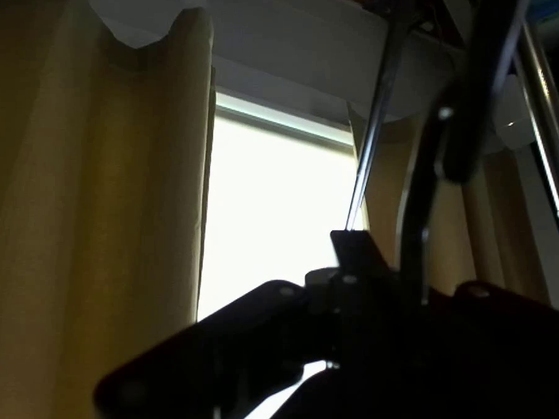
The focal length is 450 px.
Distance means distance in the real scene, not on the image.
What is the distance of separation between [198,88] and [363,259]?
2.585ft

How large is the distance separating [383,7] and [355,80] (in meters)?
0.418

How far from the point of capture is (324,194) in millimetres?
1294

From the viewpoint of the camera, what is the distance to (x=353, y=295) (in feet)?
0.392

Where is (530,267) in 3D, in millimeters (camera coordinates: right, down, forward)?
(702, 162, 1292)

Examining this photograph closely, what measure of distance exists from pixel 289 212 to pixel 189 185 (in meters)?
0.473

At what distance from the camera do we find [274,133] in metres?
1.287

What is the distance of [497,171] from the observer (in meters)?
1.428

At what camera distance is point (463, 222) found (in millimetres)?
1189

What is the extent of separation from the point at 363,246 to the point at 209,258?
2.961 ft

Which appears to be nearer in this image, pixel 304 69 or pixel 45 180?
pixel 45 180

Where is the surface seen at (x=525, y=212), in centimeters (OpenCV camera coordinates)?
(71.8, 1.0, 134.8)

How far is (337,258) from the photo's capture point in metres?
0.146

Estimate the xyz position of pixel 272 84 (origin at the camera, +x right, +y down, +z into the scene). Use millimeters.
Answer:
(-22, -372, 1359)

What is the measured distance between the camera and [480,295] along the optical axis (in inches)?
4.79

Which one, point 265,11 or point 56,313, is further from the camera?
point 265,11

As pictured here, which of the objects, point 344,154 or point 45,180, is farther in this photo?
point 344,154

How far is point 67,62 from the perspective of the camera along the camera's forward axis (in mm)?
792

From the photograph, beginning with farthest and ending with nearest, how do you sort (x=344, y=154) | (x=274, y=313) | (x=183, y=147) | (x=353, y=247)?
(x=344, y=154)
(x=183, y=147)
(x=353, y=247)
(x=274, y=313)

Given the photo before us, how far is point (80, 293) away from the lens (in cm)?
69.6

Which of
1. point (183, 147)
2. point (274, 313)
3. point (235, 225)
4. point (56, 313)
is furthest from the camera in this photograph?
point (235, 225)

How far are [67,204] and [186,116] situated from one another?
10.38 inches

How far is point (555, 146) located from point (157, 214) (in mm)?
572
